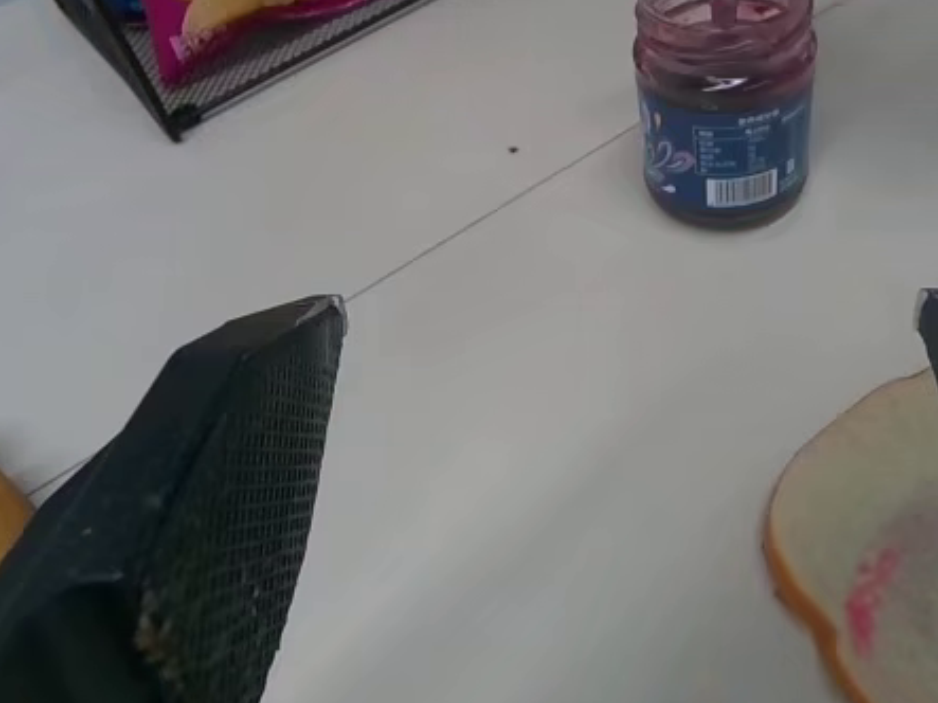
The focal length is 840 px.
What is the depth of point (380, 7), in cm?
44.0
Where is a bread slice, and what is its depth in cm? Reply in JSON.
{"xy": [877, 560], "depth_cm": 19.2}
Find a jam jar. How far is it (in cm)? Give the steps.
Pixel: (723, 89)
Endpoints: (637, 93), (811, 86)
Span in the image = √((811 - 637)² + (93 - 86)²) = 174 px
Real span ≈ 5.3 cm
Distance = focal length × real span / span in the image = 840 × 5.3 / 174 = 25.6 cm
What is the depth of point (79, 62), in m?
0.456
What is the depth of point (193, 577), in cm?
6.2
